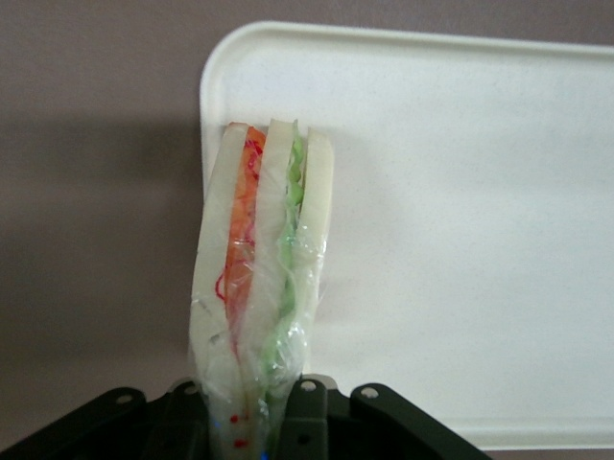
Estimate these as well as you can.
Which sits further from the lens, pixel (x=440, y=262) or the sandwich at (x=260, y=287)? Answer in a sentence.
I think pixel (x=440, y=262).
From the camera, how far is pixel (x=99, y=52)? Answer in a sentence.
Pixel (x=99, y=52) sits about 0.179 m away.
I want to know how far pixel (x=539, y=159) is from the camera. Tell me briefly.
0.211 m or so.
